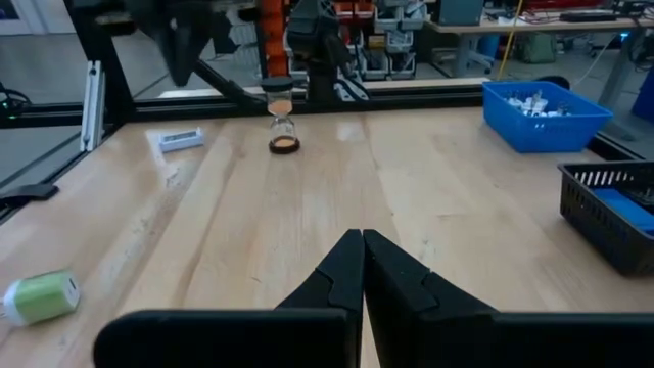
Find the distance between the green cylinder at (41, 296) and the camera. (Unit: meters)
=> Roughly 0.243 m
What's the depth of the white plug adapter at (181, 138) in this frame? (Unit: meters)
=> Roughly 0.511 m
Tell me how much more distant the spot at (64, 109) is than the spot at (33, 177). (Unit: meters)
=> Roughly 0.152 m
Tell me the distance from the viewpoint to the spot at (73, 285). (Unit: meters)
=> Roughly 0.264 m
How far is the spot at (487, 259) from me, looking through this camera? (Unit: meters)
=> Roughly 0.295 m
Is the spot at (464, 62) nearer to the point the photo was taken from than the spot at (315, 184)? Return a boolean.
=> False
